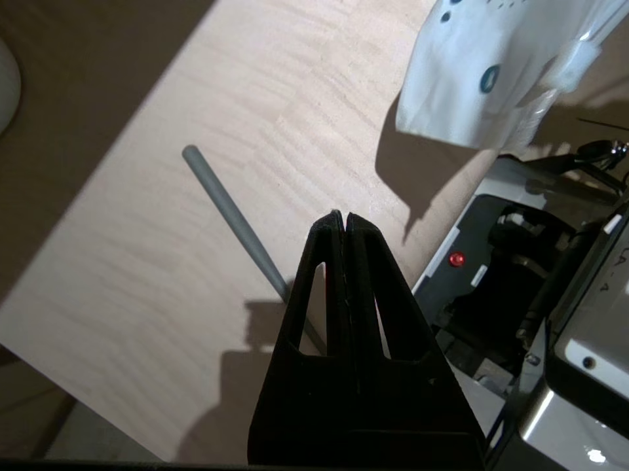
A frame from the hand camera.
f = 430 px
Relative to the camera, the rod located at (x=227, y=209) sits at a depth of 26cm.
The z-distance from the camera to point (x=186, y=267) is 27cm.
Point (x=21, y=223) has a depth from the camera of 27cm.
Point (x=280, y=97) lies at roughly 27cm from the camera.
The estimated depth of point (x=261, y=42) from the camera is 27cm.
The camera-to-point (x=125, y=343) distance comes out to 27cm.
